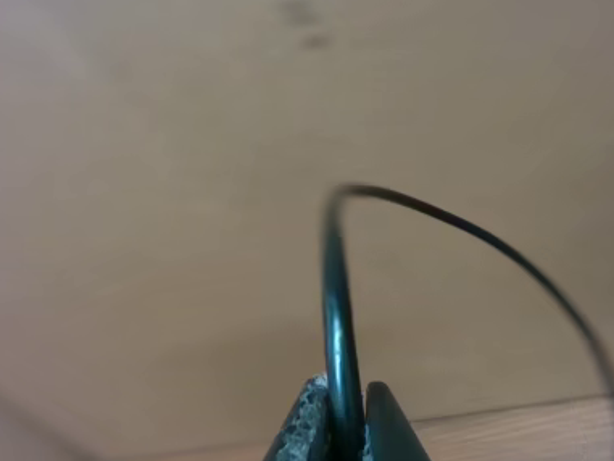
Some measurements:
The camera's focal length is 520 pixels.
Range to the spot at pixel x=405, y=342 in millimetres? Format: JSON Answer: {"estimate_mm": 602}
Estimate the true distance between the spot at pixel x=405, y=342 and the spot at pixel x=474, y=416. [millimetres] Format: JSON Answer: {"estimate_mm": 170}
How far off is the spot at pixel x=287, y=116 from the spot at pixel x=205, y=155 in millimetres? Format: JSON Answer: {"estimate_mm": 92}
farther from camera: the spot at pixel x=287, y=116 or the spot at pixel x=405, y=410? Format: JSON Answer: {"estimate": "spot at pixel x=405, y=410"}
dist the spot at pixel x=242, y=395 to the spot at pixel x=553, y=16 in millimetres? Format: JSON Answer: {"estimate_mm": 628}
